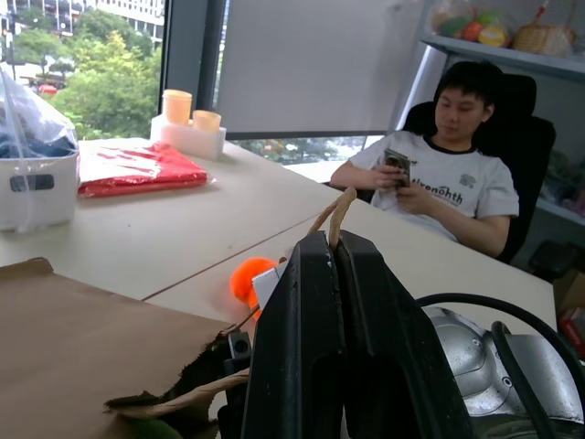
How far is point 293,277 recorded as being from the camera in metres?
0.074

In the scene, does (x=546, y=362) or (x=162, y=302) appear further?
(x=162, y=302)

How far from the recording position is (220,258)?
0.454m

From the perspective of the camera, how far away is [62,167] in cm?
40.7

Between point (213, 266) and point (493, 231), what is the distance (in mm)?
793

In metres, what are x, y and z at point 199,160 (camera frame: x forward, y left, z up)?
(0.770, 0.198, 0.128)

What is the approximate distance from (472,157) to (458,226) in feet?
0.669

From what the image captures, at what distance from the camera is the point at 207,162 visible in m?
0.772

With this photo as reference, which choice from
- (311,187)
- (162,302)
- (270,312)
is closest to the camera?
(270,312)

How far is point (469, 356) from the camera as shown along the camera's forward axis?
0.182 m

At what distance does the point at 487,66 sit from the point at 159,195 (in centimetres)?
88.9

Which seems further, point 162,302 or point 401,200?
point 401,200

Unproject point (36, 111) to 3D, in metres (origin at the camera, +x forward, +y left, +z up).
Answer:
(0.439, 0.316, 0.135)

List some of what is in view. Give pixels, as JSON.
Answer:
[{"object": "twisted handle", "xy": [335, 208]}]

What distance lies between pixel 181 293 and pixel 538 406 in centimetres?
31.9

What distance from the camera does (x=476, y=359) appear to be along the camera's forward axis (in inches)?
7.10

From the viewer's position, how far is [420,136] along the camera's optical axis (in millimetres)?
1048

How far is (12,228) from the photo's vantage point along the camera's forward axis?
415mm
